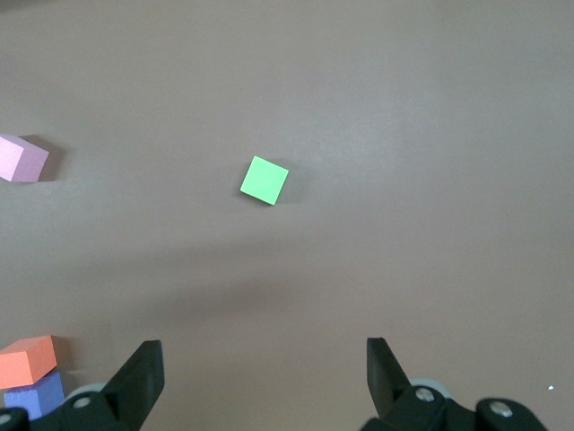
Give the along-axis distance from the fingertip plane to the green cube at (265, 180). Use cm. Answer: 40.7 cm.
Please say if the green cube at (265, 180) is on the left or right of the tool. Answer: Left.
which way in the cam pic up or down so the jaws face the green cube at (265, 180) Answer: Up.
